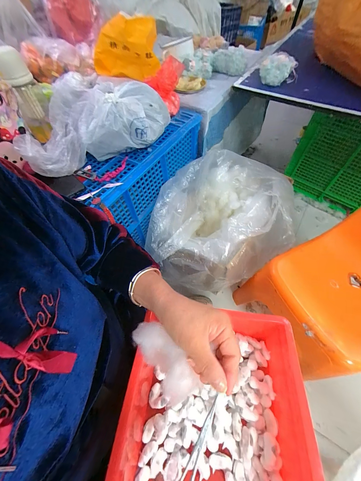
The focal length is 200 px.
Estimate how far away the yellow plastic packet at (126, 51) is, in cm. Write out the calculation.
Opposite edges: (126, 14), (126, 77)
Real size ≈ 20.2 cm
Apparent size = 77 - 14 = 63 px
Distance from the camera = focal length · real size / apparent size = 200 · 20.2 / 63 = 64.1 cm
